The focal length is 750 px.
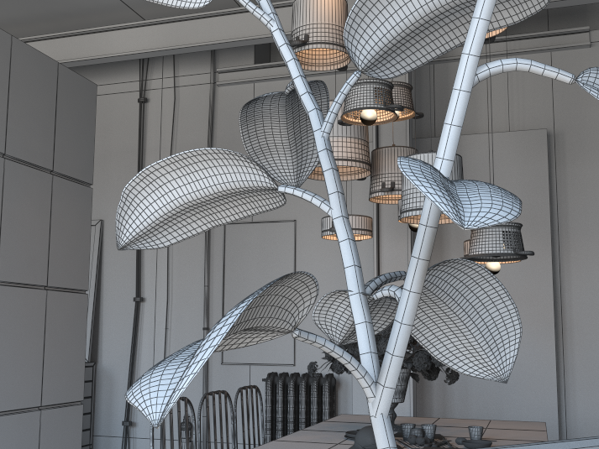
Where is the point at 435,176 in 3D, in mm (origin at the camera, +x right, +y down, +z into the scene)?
(54, -19, 299)

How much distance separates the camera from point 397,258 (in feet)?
19.5

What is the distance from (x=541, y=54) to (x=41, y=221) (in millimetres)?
4329

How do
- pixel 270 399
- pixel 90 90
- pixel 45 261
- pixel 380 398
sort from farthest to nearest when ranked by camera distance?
pixel 270 399 > pixel 90 90 > pixel 45 261 > pixel 380 398

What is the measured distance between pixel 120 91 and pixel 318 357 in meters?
3.43

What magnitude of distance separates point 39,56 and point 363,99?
8.59ft

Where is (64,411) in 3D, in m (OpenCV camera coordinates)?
(-1.68, 1.34, 5.27)

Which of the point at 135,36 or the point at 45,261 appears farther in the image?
the point at 135,36

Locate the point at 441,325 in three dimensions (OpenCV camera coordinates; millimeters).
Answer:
(99, 70, 519)

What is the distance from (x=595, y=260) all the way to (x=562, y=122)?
3.92 feet

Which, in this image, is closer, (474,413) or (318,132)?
(318,132)

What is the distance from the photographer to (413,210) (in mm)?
3390

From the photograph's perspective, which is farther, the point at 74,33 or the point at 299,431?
the point at 74,33

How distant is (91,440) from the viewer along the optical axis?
23.5 feet

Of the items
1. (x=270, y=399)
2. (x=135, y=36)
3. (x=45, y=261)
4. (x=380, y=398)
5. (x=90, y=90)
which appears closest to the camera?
(x=380, y=398)

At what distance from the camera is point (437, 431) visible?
153 inches

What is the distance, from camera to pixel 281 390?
6363mm

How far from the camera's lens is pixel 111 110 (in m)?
7.68

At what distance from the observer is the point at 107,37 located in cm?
705

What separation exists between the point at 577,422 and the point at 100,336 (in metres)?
4.44

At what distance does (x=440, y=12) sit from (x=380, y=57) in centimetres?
4

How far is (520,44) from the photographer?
6.50 metres

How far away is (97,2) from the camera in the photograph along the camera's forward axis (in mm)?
6867
